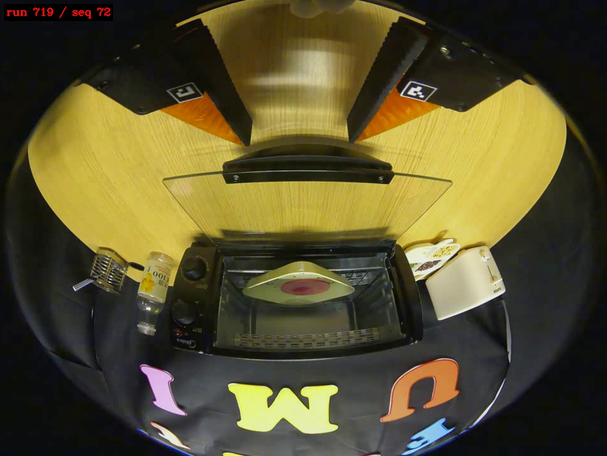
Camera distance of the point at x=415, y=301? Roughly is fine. Approximately 227 mm.
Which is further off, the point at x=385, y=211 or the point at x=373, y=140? The point at x=385, y=211, by depth.
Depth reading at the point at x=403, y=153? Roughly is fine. Close to 178 mm.
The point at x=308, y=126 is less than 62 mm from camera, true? no
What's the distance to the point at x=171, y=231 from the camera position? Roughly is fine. Roughly 267 mm.
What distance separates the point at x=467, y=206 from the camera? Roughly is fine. Its depth is about 251 mm.
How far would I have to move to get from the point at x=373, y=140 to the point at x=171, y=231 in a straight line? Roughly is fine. It comes to 307 mm.
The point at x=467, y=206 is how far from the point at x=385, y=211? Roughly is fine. approx 163 mm
